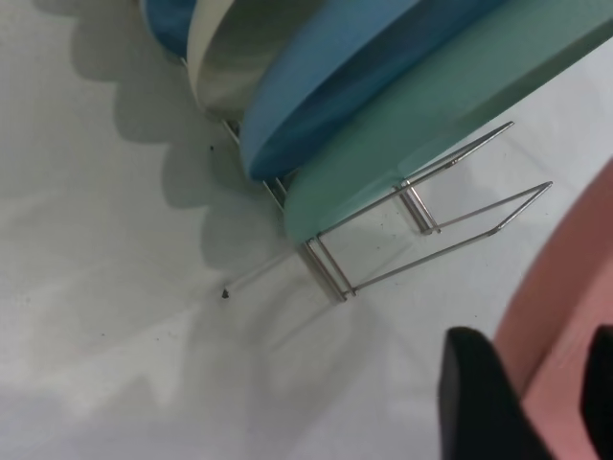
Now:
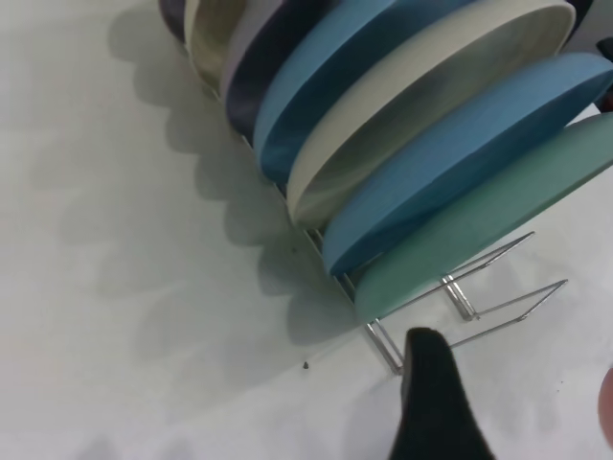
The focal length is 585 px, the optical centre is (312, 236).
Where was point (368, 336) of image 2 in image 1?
[305, 256]
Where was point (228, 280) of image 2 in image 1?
[119, 187]
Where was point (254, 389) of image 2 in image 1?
[155, 325]
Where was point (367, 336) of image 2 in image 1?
[304, 255]
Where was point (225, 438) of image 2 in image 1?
[116, 388]
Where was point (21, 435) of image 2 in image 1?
out of view
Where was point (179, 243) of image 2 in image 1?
[48, 138]
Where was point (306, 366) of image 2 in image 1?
[225, 295]
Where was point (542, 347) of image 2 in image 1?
[512, 263]
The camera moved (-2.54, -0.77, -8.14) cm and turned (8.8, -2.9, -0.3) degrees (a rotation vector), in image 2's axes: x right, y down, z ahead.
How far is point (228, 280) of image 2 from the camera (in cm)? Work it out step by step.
Same point in image 1: (119, 187)
Lens distortion: small
Without the rotation = (119, 187) rotated by (-8.8, 2.9, 0.3) degrees = (152, 276)
Parallax in x = 152 − 228 = -76 px
Pixels from centre = 152 − 312 = -160 px
Depth = (focal length × move right − pixels from centre × move ahead) ÷ parallax = (585 × (-2.54) − (-160) × (-8.14)) ÷ (-76) = (-1485.9 − 1302.4) ÷ (-76) = -2788.3 ÷ (-76) = 36.7 cm
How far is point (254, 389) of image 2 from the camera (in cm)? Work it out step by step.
Same point in image 1: (155, 325)
Lens distortion: small
Without the rotation = (155, 325) rotated by (-8.8, 2.9, 0.3) degrees = (181, 417)
Parallax in x = 181 − 254 = -73 px
Pixels from centre = 181 − 312 = -131 px
Depth = (focal length × move right − pixels from centre × move ahead) ÷ parallax = (585 × (-2.54) − (-131) × (-8.14)) ÷ (-73) = (-1485.9 − 1066.34) ÷ (-73) = -2552.24 ÷ (-73) = 35.0 cm
